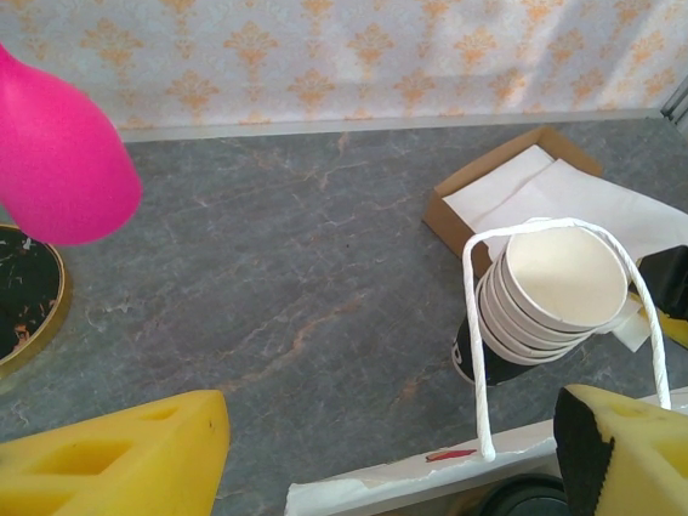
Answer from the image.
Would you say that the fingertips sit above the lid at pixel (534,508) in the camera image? Yes.
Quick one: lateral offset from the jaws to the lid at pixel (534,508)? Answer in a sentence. I'd say 84 millimetres right.
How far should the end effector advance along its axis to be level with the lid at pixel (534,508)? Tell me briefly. 108 millimetres in the pointing direction.
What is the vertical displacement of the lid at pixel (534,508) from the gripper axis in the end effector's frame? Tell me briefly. About 187 millimetres down.
